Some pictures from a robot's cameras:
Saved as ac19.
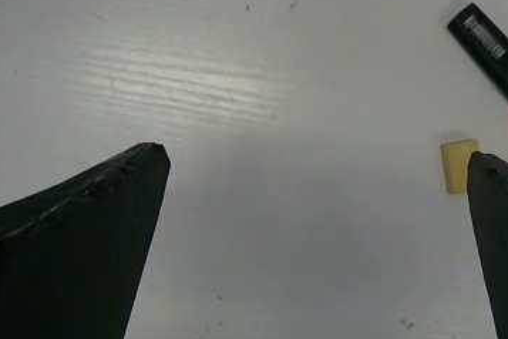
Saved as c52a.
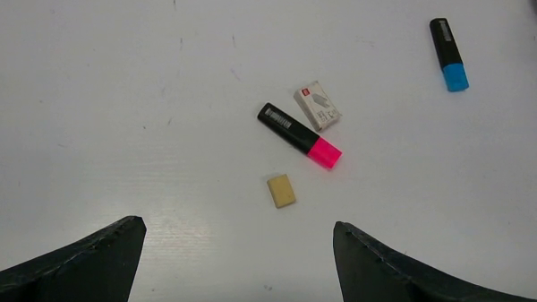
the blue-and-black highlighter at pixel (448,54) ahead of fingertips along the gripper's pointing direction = 34.5 cm
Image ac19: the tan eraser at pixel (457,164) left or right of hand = right
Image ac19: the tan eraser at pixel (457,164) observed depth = 35.0 cm
